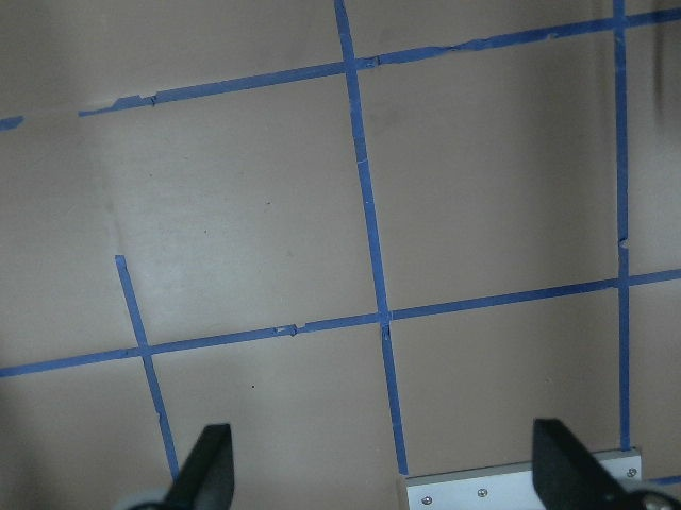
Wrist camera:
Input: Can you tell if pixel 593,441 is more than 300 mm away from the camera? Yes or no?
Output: yes
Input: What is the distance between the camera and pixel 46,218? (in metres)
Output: 0.469
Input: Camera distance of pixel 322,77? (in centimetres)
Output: 43.9
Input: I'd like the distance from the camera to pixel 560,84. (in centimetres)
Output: 44.1
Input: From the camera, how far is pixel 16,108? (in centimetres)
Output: 44.5
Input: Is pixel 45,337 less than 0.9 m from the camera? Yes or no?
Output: yes
